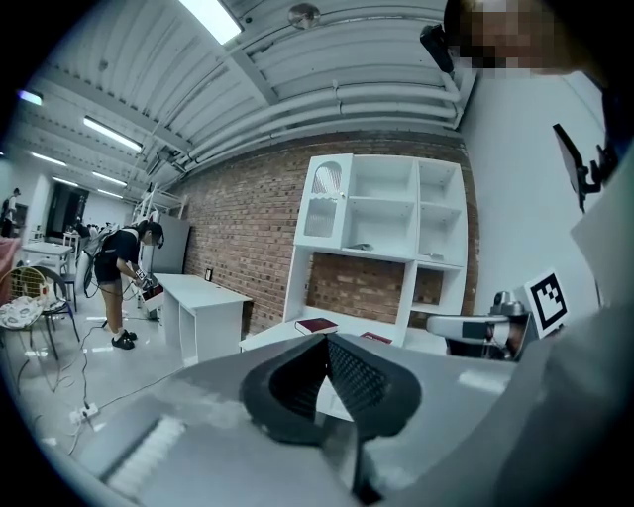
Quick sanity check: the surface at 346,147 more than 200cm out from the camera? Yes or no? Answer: no
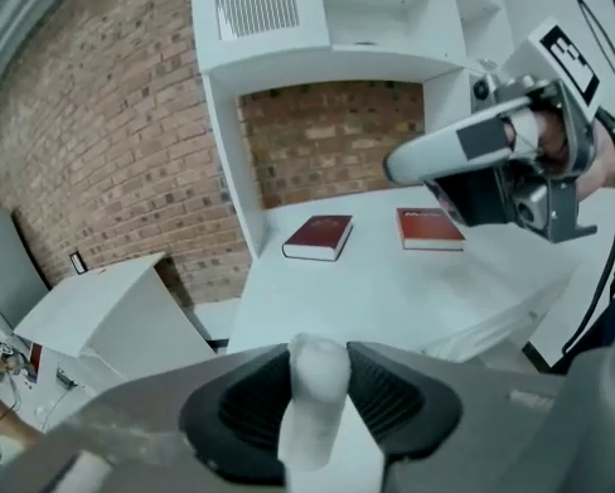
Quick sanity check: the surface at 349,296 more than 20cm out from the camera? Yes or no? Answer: yes
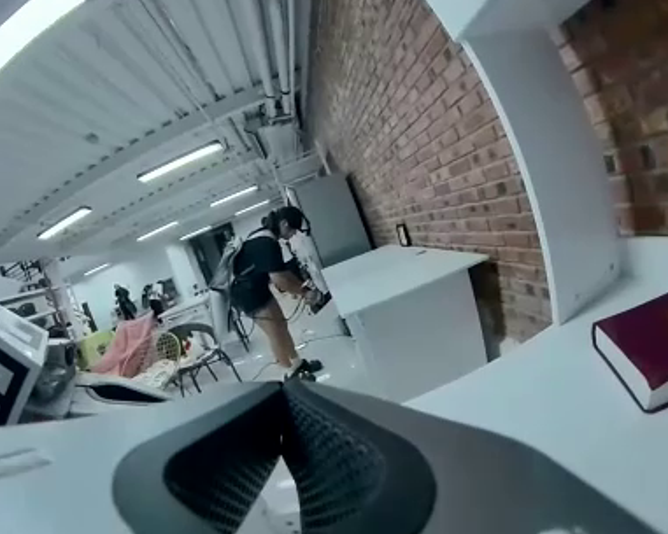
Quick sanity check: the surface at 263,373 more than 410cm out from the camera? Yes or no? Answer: no
